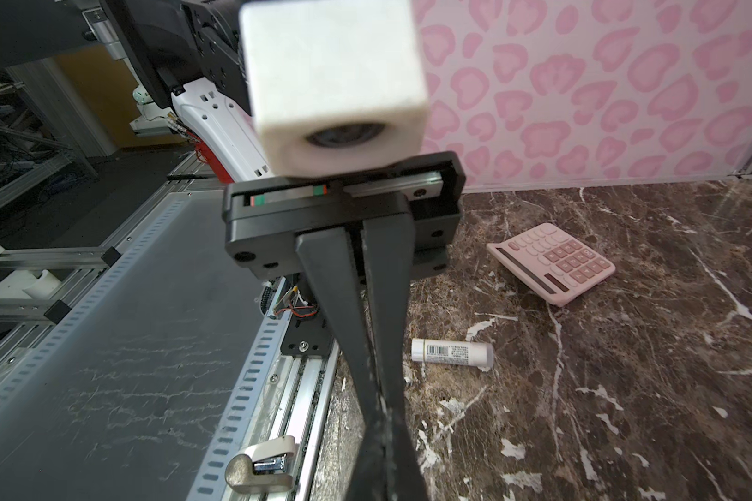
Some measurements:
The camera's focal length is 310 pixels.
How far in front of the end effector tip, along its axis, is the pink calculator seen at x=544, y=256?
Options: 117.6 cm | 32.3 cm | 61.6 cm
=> 32.3 cm
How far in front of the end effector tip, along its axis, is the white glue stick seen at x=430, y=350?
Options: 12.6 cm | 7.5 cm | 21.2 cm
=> 21.2 cm
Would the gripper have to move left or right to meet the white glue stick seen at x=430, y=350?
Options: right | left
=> right
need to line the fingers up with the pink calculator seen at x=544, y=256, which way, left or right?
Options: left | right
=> right
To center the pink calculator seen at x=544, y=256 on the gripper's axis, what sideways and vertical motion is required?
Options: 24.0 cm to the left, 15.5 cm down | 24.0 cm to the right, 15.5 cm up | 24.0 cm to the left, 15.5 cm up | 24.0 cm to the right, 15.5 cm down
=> 24.0 cm to the right, 15.5 cm down
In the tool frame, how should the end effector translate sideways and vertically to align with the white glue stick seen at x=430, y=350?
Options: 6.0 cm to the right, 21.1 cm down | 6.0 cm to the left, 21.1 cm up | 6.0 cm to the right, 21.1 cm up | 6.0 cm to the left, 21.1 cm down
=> 6.0 cm to the right, 21.1 cm down
